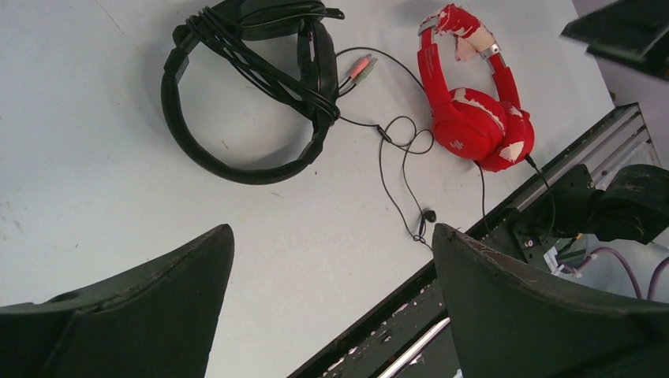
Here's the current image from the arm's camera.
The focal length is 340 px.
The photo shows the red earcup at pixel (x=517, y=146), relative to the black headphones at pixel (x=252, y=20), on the right.
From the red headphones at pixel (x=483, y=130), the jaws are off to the left as seen in the photo.
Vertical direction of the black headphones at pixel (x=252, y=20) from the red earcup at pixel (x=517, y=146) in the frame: up
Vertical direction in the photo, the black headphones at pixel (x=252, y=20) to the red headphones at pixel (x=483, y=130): down.
